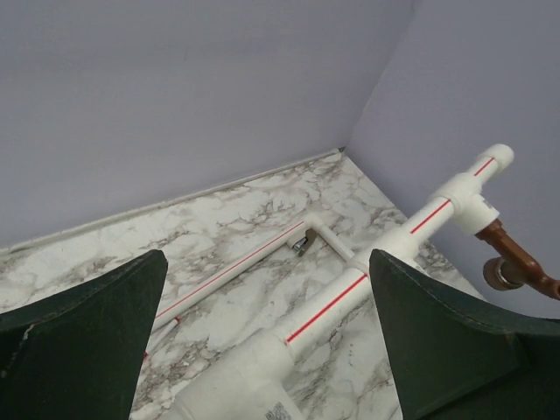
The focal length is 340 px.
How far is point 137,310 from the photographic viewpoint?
0.120m

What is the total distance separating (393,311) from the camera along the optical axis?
119mm

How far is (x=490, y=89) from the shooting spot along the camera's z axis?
26.83 inches

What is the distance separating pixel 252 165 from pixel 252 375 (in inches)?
26.59

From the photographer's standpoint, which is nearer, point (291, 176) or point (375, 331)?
point (375, 331)

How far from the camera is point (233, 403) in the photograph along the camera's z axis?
0.174m

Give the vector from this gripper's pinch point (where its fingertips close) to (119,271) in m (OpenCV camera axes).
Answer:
(-0.048, 0.000, -0.035)

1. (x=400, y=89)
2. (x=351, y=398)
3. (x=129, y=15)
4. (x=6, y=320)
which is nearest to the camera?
(x=6, y=320)

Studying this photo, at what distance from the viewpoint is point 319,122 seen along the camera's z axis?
0.856 metres

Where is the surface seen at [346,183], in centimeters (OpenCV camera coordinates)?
(16.9, -8.3, 92.0)

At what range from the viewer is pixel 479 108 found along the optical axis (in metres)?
0.710

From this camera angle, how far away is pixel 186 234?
69.0 cm

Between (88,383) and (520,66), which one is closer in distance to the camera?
(88,383)

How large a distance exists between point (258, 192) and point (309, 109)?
0.732 feet

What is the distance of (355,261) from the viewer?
0.849ft

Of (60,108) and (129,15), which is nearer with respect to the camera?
(129,15)

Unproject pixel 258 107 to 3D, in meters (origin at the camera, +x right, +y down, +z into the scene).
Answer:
(-0.049, -0.213, 0.683)

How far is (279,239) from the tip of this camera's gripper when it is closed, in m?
0.566

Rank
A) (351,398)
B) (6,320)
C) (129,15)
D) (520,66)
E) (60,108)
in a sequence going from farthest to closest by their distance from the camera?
(520,66) → (351,398) → (60,108) → (129,15) → (6,320)

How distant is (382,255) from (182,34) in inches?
18.44

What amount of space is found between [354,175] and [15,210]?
75.4 centimetres

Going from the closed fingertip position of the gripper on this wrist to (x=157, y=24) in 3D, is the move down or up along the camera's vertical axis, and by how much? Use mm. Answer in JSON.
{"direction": "up", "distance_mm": 267}

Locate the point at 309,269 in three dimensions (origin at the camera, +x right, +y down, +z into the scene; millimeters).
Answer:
(55, 114, 715)

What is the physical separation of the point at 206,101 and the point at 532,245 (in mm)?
716

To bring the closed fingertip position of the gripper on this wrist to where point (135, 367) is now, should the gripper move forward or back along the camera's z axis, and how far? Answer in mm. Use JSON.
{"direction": "back", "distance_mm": 30}

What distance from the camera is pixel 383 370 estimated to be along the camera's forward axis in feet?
2.034

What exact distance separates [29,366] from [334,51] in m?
0.731
